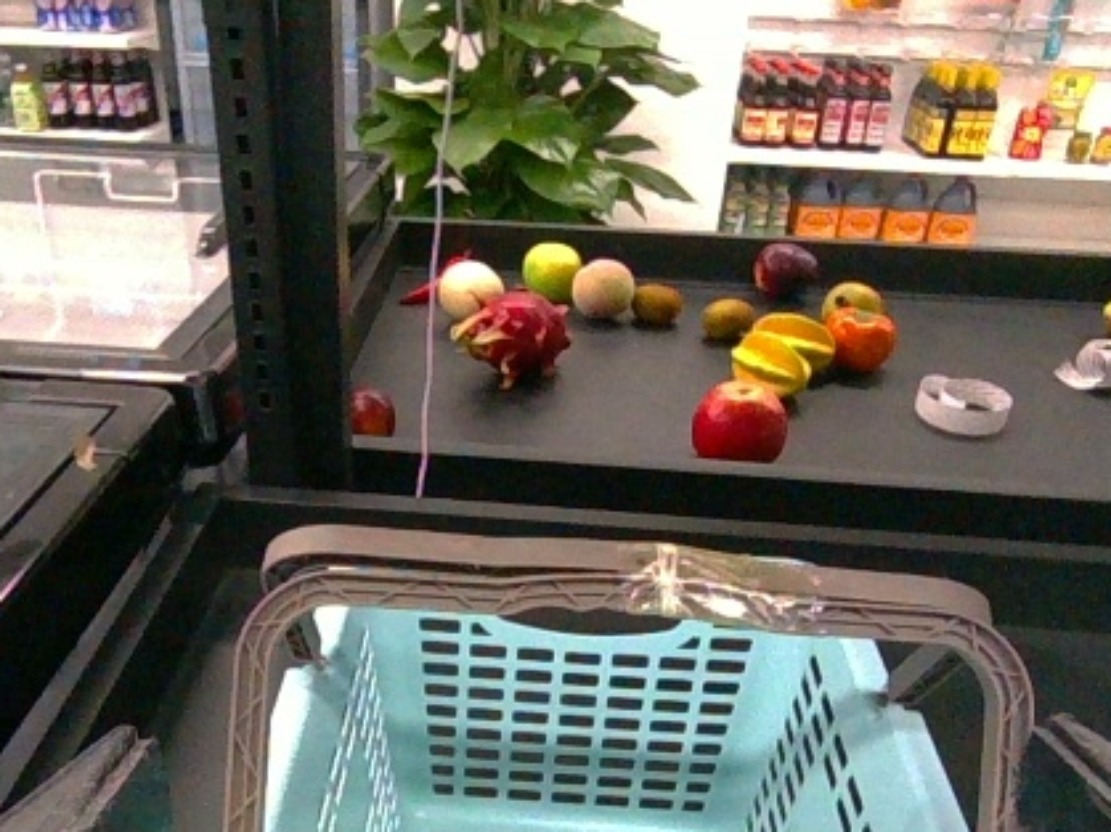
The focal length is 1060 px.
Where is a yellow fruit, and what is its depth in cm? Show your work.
Position in the image: (807, 335)
Endpoints: (769, 316), (833, 358)
Apparent size = sqrt((833 - 769)^2 + (358 - 316)^2) = 77 px
Actual size: about 9.4 cm
Depth = focal length * actual size / apparent size = 1060 * 9.4 / 77 = 129.4 cm
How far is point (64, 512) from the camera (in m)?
0.710
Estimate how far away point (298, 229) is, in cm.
80.9
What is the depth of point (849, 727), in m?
0.517
